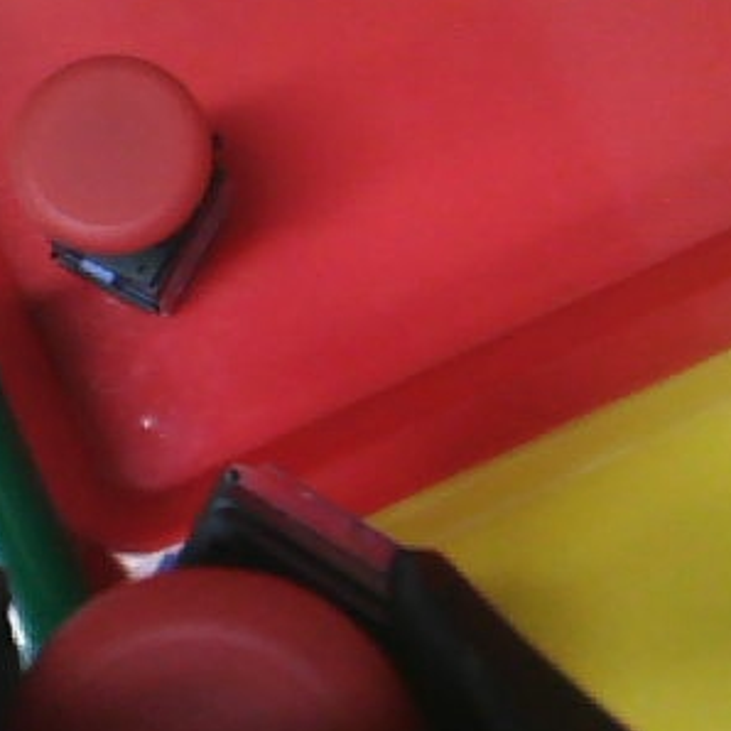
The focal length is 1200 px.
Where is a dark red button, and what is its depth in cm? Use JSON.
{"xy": [114, 158], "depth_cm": 22.4}
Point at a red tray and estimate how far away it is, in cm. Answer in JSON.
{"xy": [582, 67], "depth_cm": 30.0}
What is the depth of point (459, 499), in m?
0.28
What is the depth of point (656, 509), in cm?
28.3
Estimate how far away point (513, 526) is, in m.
0.28
